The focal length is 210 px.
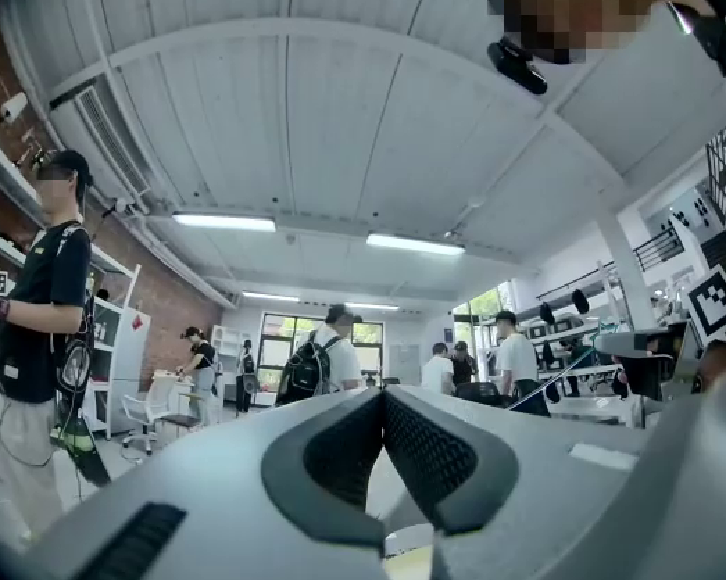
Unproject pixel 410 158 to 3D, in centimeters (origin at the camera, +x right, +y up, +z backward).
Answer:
(41.9, 121.5, -169.1)

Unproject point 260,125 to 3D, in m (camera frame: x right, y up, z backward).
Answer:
(-0.917, 1.388, -1.422)

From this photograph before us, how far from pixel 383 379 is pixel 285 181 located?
505.7cm

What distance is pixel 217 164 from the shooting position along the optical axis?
1.773 meters

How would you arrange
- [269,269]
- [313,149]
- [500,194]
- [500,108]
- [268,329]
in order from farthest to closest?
[268,329], [269,269], [500,194], [313,149], [500,108]

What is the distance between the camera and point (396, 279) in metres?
4.253

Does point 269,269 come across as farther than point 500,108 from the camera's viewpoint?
Yes

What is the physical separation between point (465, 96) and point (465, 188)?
0.985 metres

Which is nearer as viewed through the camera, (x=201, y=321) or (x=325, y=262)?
(x=325, y=262)

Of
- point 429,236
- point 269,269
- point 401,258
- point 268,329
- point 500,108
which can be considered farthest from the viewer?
point 268,329

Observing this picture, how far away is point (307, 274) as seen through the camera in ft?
13.716

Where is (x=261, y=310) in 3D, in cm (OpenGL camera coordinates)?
(-276.9, -56.5, -550.5)

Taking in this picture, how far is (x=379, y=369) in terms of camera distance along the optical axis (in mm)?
5703

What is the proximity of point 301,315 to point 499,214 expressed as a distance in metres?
5.054

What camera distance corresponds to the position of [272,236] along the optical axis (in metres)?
3.008

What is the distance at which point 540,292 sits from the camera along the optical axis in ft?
23.911

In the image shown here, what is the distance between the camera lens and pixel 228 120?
133.5 centimetres

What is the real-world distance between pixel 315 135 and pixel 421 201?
51.86 inches

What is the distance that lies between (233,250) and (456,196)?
3.610m

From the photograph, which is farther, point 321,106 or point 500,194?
point 500,194

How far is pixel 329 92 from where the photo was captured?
117.6 cm

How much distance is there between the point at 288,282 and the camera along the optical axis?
4.328 metres

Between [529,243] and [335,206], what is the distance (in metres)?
3.007
